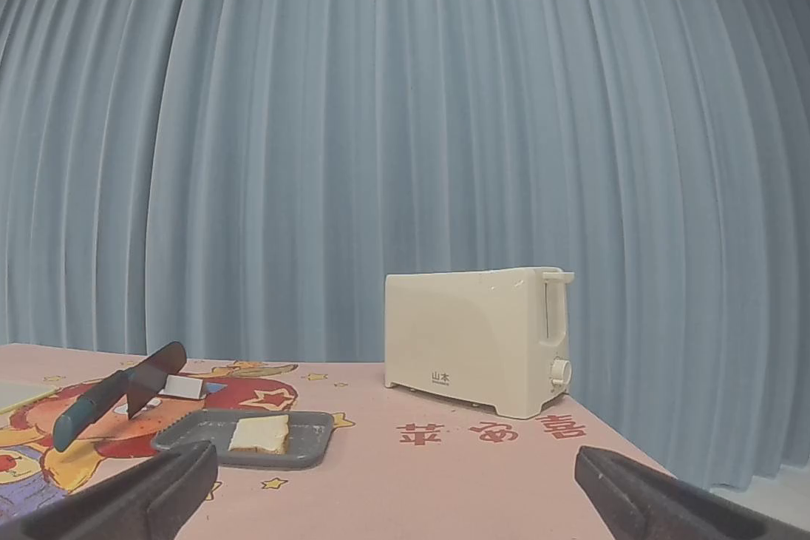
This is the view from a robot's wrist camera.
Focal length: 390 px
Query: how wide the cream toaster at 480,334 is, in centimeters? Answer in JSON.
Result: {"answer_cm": 14.9}
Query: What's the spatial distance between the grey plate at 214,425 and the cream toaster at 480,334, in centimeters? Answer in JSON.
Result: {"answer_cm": 30.1}
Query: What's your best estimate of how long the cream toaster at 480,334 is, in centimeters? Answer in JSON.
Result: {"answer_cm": 23.5}
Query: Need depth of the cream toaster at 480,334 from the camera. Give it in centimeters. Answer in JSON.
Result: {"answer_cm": 41.8}
